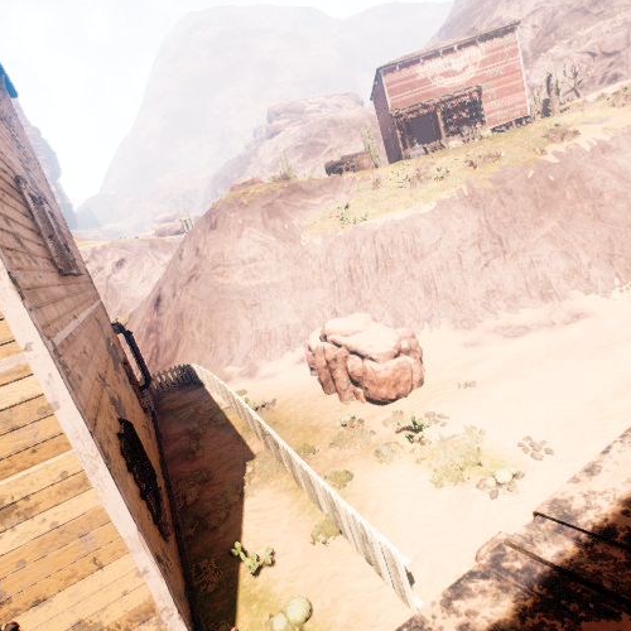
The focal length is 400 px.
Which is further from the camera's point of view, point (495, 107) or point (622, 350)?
point (495, 107)

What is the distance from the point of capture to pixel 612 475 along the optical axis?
6.54 ft

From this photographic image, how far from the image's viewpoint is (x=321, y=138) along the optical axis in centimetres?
6106

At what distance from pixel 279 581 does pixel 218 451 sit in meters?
5.58

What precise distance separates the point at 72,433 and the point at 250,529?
17.3 ft

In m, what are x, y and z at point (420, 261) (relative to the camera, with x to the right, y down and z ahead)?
(4.41, -2.22, 16.49)

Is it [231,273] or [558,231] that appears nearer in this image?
[558,231]

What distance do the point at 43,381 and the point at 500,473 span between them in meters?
7.01

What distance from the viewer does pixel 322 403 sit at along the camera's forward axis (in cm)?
1276

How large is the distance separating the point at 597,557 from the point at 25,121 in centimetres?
9396

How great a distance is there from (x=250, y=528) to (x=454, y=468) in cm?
429

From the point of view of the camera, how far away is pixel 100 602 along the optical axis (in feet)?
14.4

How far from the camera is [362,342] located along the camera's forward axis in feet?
39.9

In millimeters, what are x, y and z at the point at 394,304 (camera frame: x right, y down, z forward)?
(3304, -444, 16511)

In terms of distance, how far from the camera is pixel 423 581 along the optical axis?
590cm

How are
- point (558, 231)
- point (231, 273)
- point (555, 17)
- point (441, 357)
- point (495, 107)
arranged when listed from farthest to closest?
1. point (555, 17)
2. point (495, 107)
3. point (231, 273)
4. point (558, 231)
5. point (441, 357)

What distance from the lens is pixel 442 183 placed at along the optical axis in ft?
58.5

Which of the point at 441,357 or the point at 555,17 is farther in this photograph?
the point at 555,17

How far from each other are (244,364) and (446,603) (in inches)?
688

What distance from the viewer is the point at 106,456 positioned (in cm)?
464

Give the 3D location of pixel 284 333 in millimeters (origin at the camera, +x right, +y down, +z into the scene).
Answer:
(-1372, 848, 18842)

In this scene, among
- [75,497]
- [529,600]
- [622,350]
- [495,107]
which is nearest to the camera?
[529,600]

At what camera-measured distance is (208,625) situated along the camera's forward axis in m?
6.32
